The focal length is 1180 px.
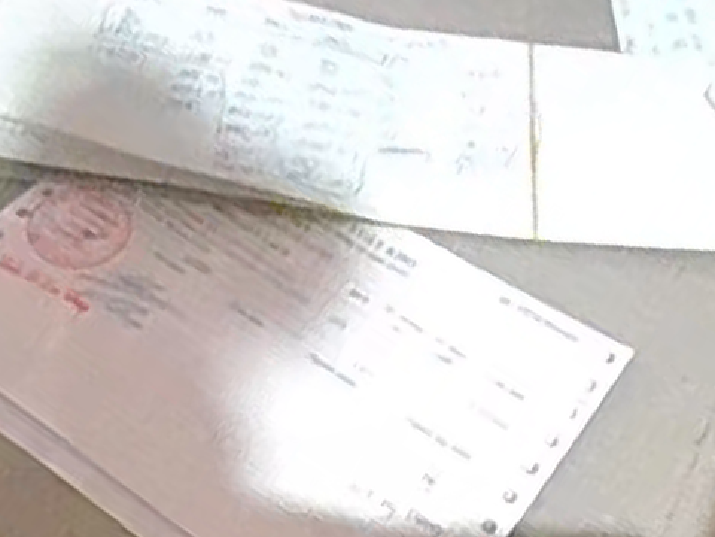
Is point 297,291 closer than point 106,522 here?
No

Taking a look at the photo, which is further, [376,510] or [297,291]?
[297,291]

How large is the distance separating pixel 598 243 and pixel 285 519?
0.507 ft

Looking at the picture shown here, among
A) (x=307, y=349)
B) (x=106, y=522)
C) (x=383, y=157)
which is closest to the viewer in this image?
(x=106, y=522)

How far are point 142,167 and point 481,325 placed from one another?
135 millimetres

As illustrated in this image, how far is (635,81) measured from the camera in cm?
47.9

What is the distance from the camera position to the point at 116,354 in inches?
15.49

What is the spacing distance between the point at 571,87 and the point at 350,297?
13.6cm

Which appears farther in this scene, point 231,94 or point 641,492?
point 231,94

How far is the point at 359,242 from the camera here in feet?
1.397

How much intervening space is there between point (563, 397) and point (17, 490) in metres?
0.178

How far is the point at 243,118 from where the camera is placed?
44.5 centimetres

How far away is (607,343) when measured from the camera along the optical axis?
403 millimetres

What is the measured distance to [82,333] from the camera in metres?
0.397

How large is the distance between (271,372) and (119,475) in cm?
6.1

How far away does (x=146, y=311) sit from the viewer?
40.5 cm

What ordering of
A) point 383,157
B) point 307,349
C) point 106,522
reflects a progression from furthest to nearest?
point 383,157
point 307,349
point 106,522

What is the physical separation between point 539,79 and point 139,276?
0.181 m

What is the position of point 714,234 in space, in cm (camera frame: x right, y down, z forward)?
(12.9, -1.2, 43.0)

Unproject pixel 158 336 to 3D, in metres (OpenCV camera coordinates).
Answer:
(-0.067, 0.023, 0.400)

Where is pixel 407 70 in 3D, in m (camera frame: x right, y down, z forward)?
(0.020, -0.079, 0.476)

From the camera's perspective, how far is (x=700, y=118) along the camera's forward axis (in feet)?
1.528

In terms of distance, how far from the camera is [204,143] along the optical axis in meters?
0.434
